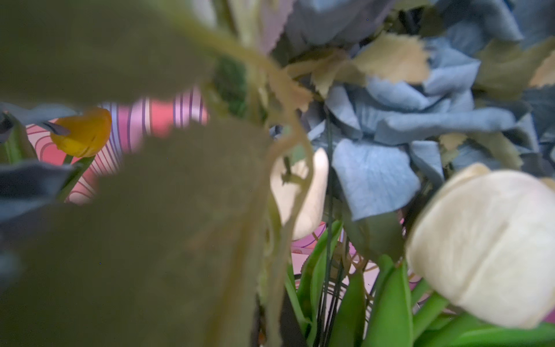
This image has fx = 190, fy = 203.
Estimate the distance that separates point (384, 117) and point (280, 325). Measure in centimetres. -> 7.9 cm
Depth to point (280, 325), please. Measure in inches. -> 2.6 in
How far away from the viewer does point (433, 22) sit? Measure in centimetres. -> 7.5 cm
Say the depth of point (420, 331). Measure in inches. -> 2.9 in
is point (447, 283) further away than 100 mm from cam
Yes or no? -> No
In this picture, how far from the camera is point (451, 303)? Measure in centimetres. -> 6.4 cm
